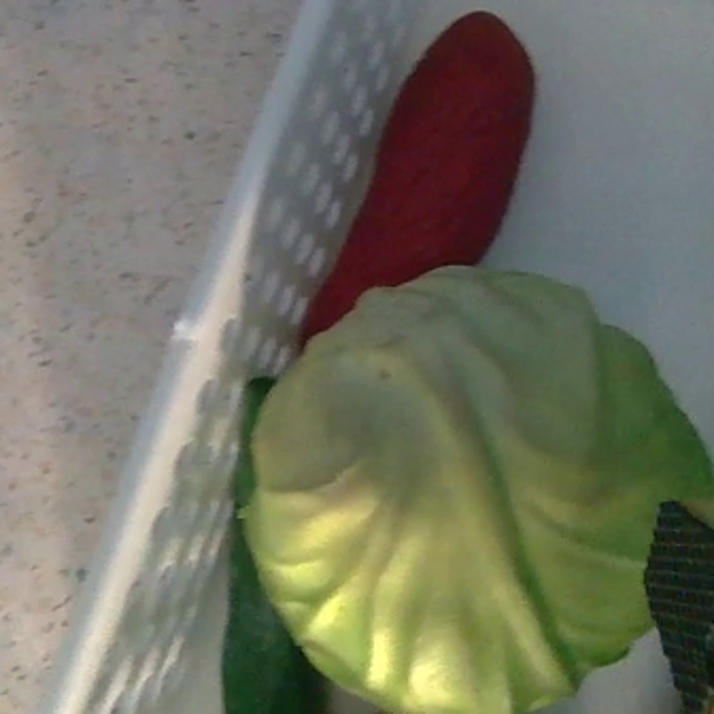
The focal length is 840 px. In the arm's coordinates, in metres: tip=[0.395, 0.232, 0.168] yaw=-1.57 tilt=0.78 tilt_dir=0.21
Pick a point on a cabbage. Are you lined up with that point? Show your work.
Cabbage: at (462, 496)
Where the gripper would land if lowered vertically: (355, 527)
Gap right in the image ~ 0.019 m
Gap up in the image ~ 0.006 m
Image right, in the arm's axes = (cos(yaw), sin(yaw)) = (cos(-1.57), sin(-1.57)) = (0.001, -1.000)
Image up, in the arm's axes = (-sin(yaw), cos(yaw)) = (1.000, 0.001)
Move = gap right * image right + gap up * image up = 0.019 * (0.001, -1.000) + 0.006 * (1.000, 0.001) = (0.006, -0.019) m
Target = tip + move = (0.395, 0.232) + (0.006, -0.019) = (0.401, 0.213) m
Distance to move = sqrt(0.006**2 + (-0.019)**2) = 0.01992 m
Lined up (within 0.02 m)? 0.01992 < 0.02, so yes
